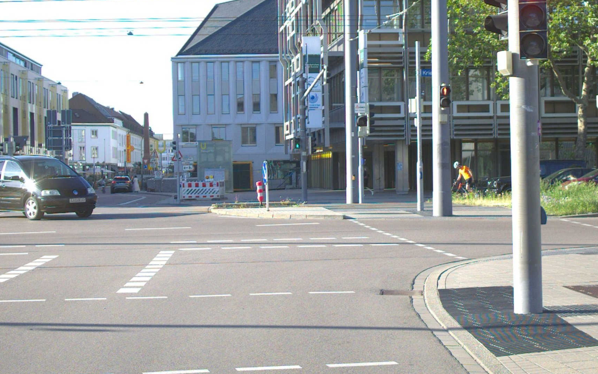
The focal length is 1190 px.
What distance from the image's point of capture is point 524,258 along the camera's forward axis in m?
18.8

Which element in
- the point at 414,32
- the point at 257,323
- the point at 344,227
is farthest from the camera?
the point at 414,32

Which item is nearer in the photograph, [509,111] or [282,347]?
[282,347]

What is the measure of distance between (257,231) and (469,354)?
1607 cm

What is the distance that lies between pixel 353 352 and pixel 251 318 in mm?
2239

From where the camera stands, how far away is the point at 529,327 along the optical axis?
1097 cm

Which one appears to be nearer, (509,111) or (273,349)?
(273,349)

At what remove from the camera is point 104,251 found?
2077cm

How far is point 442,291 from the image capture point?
46.7ft

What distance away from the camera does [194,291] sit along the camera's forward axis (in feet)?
46.6

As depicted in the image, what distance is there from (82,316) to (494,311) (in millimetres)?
4146

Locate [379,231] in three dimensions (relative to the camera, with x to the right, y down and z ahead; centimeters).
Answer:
(172, 94, 2536)

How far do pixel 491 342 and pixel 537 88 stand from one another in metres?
59.7

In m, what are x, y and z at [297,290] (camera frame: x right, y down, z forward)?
(-0.02, 1.23, 14.19)

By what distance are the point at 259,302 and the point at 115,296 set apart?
1.76 m

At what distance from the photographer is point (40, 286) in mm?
14893

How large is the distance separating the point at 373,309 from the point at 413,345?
7.99 feet

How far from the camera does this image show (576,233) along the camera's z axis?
24.8m

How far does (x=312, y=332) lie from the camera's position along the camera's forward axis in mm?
10849

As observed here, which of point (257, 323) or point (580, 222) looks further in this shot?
point (580, 222)

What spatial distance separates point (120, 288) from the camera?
14.7 meters

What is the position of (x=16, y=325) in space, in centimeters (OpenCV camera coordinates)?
(-265, 129, 1118)

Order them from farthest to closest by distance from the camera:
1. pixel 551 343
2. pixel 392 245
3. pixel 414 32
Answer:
pixel 414 32 > pixel 392 245 > pixel 551 343
